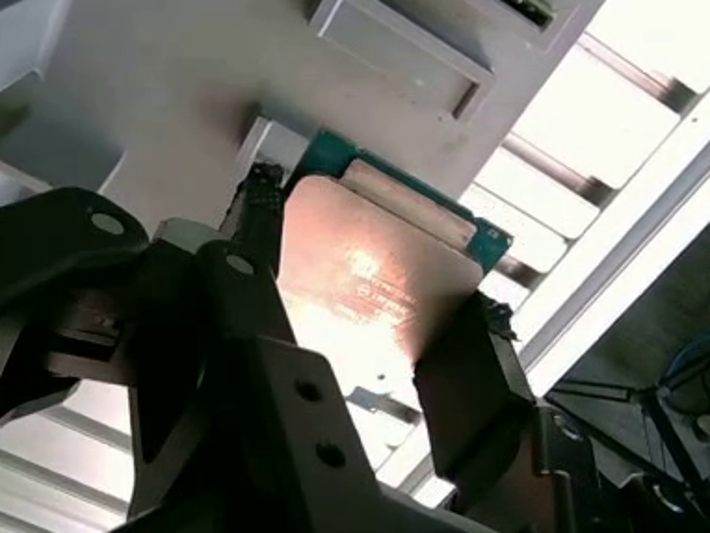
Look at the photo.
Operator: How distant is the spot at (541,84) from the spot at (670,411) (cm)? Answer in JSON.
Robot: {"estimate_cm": 114.4}
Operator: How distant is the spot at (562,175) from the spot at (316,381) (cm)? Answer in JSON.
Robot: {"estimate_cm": 20.1}
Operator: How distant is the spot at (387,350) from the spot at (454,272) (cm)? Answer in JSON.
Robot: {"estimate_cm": 2.3}
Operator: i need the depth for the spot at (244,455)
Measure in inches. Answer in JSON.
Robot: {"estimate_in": 3.1}
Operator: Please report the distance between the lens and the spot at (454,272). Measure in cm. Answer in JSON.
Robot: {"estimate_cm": 14.7}
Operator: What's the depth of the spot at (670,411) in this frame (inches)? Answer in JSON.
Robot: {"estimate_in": 48.9}
